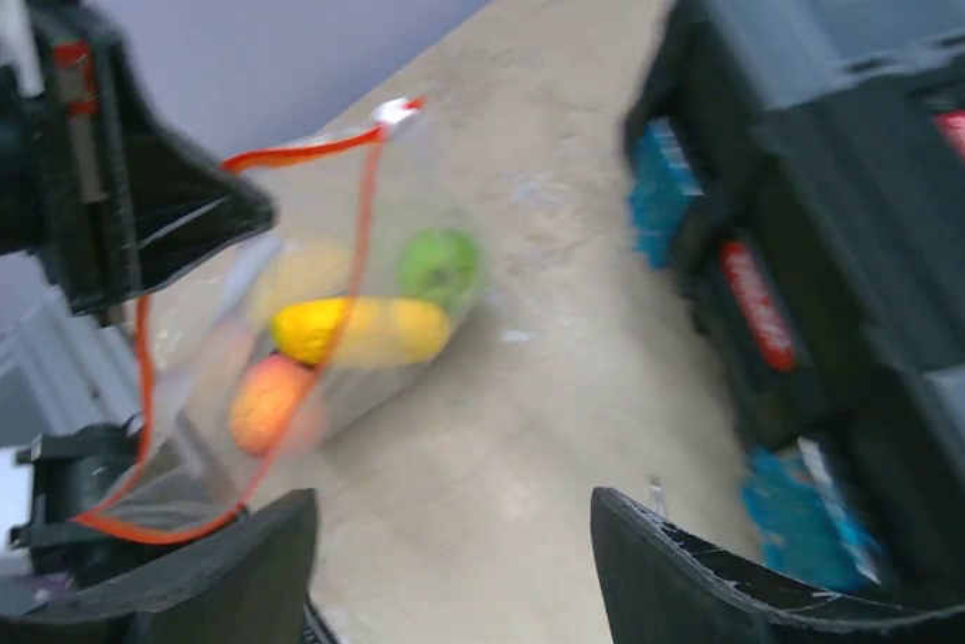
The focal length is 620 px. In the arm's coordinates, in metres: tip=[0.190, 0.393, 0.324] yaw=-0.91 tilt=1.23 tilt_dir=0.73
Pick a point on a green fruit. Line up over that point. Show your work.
Green fruit: pixel (439, 277)
Where the gripper would land: (538, 612)
Error right in the image ≈ -0.048 m
Error up in the image ≈ 0.213 m
Image right, in the arm's axes = (cos(yaw), sin(yaw)) = (cos(-0.91), sin(-0.91)) = (0.614, -0.790)
Image up, in the arm's axes = (-sin(yaw), cos(yaw)) = (0.790, 0.614)
Move = error right × image right + error up × image up = -0.048 × (0.614, -0.790) + 0.213 × (0.790, 0.614) = (0.139, 0.169) m
Goal = tip + move = (0.190, 0.393) + (0.139, 0.169) = (0.329, 0.562) m
Distance to move = √(0.139² + 0.169²) = 0.219 m
Lined up before moving (within 0.02 m)? 0.219 ≥ 0.02, so no
